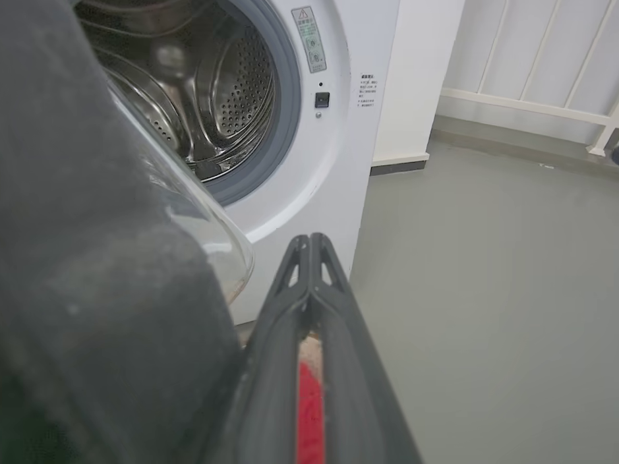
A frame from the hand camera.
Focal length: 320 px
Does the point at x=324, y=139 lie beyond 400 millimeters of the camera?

yes

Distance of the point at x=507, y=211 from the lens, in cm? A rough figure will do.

116 centimeters

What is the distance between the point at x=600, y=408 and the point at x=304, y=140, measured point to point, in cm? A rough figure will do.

77 centimeters

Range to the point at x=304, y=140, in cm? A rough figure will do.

51 centimeters

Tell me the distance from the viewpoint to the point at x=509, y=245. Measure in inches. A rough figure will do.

40 inches

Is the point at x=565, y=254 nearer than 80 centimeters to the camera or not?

no

